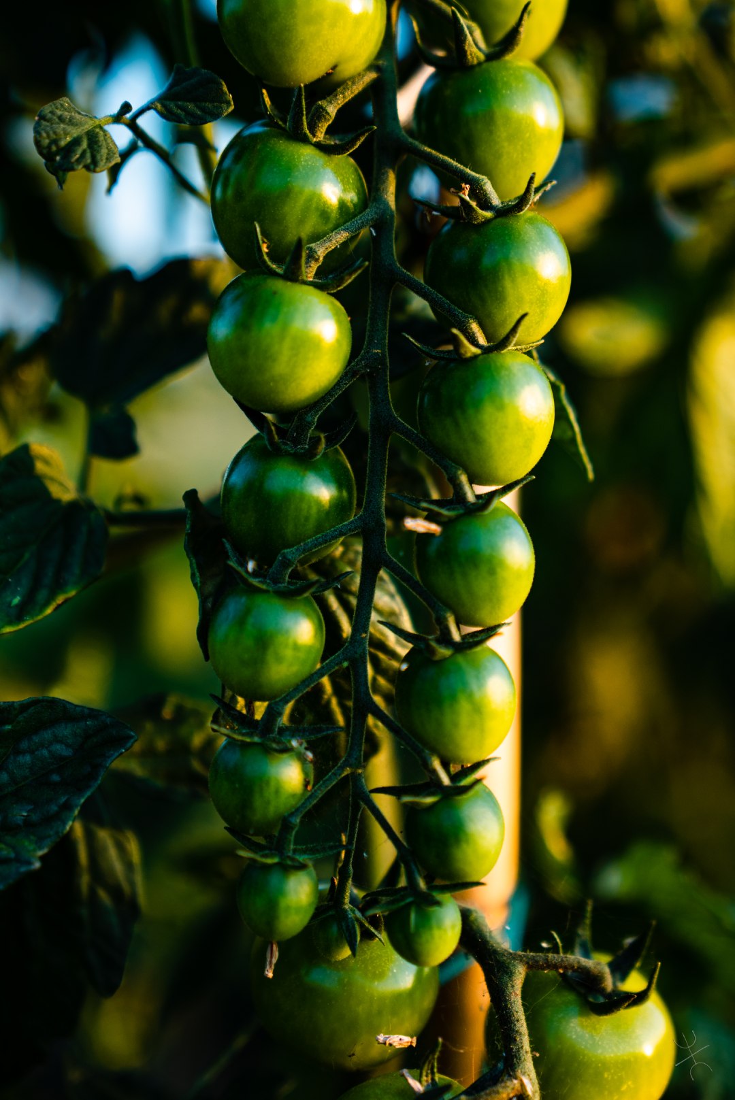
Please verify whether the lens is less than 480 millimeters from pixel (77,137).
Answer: Yes.
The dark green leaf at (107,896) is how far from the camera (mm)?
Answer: ~334 millimeters.
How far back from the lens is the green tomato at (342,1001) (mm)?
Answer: ~272 millimeters.
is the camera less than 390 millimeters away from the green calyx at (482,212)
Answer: Yes.
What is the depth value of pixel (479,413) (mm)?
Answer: ~236 millimeters.
